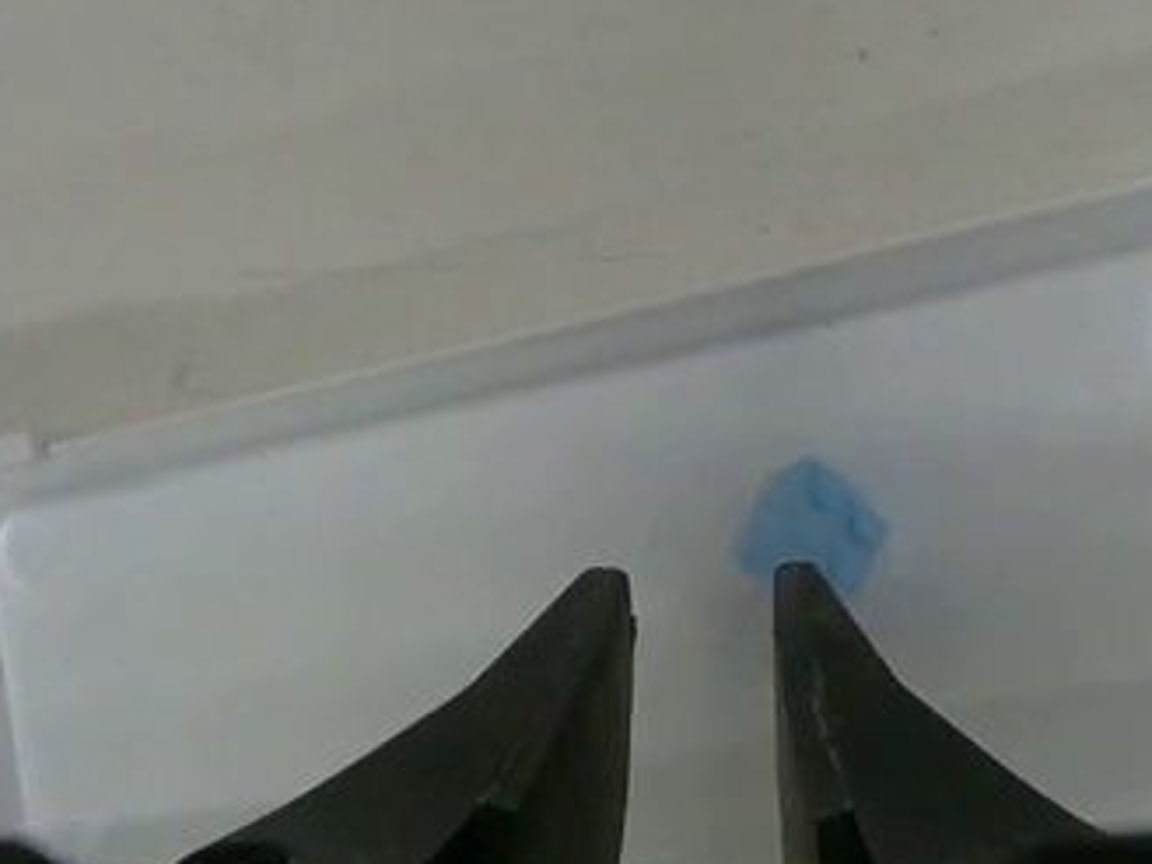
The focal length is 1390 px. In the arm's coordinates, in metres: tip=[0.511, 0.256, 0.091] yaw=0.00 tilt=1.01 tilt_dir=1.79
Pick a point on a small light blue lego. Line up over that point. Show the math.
Small light blue lego: at (807, 519)
Going straight down, the gripper lands at: (840, 582)
Gap right in the image ≈ -0.004 m
Gap up in the image ≈ 0.009 m
Image right, in the arm's axes = (cos(yaw), sin(yaw)) = (cos(0.00), sin(0.00)) = (1.000, 0.000)
Image up, in the arm's axes = (-sin(yaw), cos(yaw)) = (0.000, 1.000)
Move = gap right * image right + gap up * image up = -0.004 * (1.000, 0.000) + 0.009 * (0.000, 1.000) = (-0.004, 0.009) m
Goal = tip + move = (0.511, 0.256) + (-0.004, 0.009) = (0.507, 0.265) m
Length of the move = sqrt((-0.004)^2 + 0.009^2) = 0.010 m
Lined up before the move (within 0.02 m)? 0.010 < 0.02, so yes
